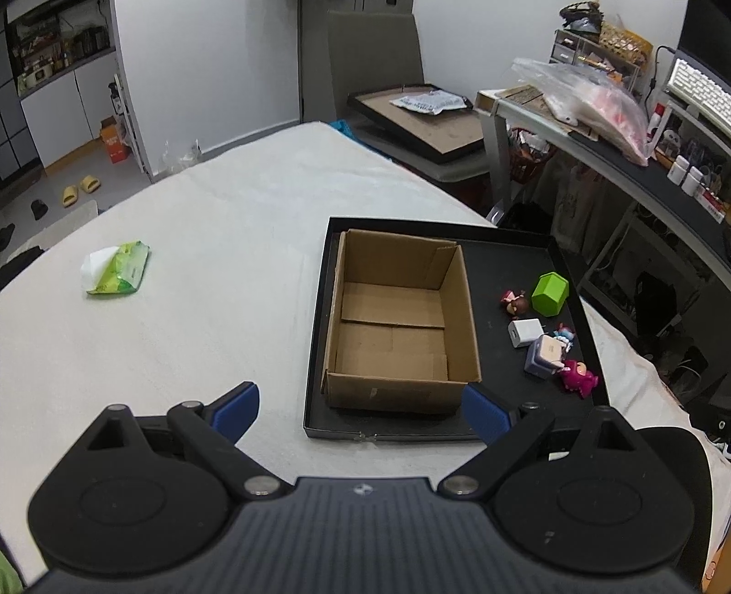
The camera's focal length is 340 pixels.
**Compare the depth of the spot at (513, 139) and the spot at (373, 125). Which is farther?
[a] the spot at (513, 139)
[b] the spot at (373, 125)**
b

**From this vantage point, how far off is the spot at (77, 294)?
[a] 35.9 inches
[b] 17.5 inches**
b

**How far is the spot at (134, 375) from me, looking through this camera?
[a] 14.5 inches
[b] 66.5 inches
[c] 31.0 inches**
a

